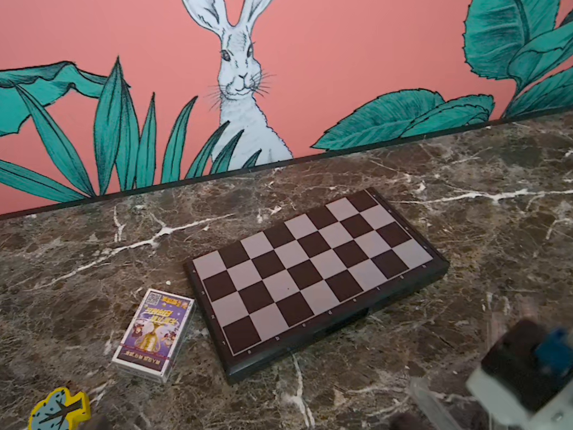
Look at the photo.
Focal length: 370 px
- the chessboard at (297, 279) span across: 0.145 m.
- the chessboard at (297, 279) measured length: 0.276 m.
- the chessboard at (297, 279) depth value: 0.426 m.
